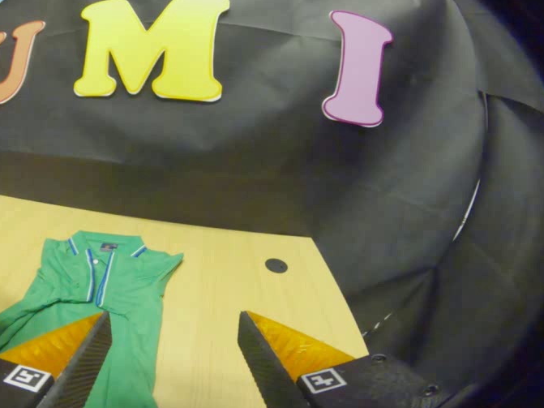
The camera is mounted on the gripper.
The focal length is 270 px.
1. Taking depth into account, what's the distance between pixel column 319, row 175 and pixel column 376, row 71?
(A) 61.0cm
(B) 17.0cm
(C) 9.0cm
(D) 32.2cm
D
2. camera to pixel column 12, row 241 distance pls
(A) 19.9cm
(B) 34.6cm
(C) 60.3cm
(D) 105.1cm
B
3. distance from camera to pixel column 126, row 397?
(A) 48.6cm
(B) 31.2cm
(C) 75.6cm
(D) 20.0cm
D
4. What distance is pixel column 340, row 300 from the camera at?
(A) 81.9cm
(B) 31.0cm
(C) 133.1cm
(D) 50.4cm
D
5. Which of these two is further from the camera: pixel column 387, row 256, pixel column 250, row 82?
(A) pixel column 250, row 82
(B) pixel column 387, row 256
B
